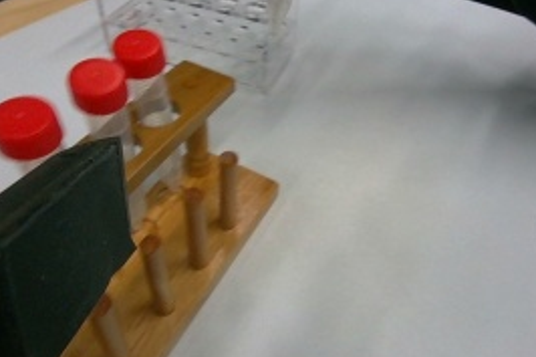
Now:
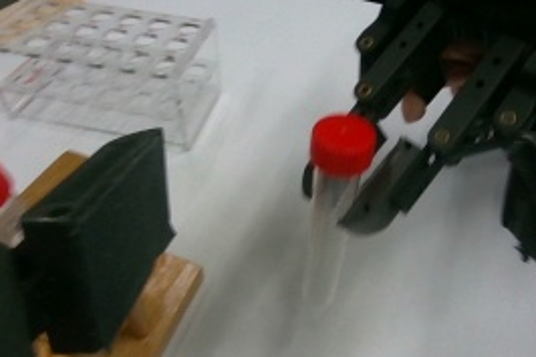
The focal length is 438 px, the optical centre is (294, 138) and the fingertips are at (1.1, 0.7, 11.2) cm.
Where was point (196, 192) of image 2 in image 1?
[271, 129]
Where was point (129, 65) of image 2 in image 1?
[226, 8]
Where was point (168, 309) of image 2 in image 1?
[249, 211]
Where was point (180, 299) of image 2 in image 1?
[260, 205]
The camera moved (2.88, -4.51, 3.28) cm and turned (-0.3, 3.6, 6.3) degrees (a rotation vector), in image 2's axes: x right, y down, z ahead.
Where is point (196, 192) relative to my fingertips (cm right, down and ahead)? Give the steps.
Match in image 1: (271, 129)
Lens distortion: small
With the camera's turn undone = (271, 129) rotated by (0.3, -3.6, -6.3) degrees = (242, 131)
Disparity in y = 131 - 192 = -61 px
Pixels from centre = 131 - 138 = -7 px
Depth = (focal length * move down - pixels from centre * move ahead) / disparity = (438 * (-4.51) - (-7) * 3.28) / (-61) = (-1975.38 - (-22.96)) / (-61) = -1952.42 / (-61) = 32.0 cm
Right of the camera = (x - centre x) * depth / focal length = (196 - 294) * 32.0 / 438 = -7.2 cm
Down from the camera = (y - centre y) * depth / focal length = (192 - 138) * 32.0 / 438 = 3.9 cm
Offset = (right, down, depth) - fingertips = (-7.2, 3.9, 32.0) - (1.1, 0.7, 11.2) = (-8.3, 3.2, 20.8) cm
Is that point where the fingertips would close? no
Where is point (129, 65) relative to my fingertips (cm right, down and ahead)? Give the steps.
Match in image 1: (226, 8)
Lens distortion: small
With the camera's turn undone = (226, 8) rotated by (0.3, -3.6, -6.3) degrees = (183, 14)
Disparity in x = 183 - 129 = 54 px
Pixels from centre = 183 - 294 = -111 px
Depth = (focal length * move right - pixels from centre * move ahead) / disparity = (438 * 2.88 - (-111) * 3.28) / 54 = (1261.44 - (-364.08)) / 54 = 1625.52 / 54 = 30.1 cm
Right of the camera = (x - centre x) * depth / focal length = (129 - 294) * 30.1 / 438 = -11.3 cm
Down from the camera = (y - centre y) * depth / focal length = (65 - 138) * 30.1 / 438 = -5.0 cm
Offset = (right, down, depth) - fingertips = (-11.3, -5.0, 30.1) - (1.1, 0.7, 11.2) = (-12.4, -5.7, 18.9) cm
Is that point where the fingertips would close? no
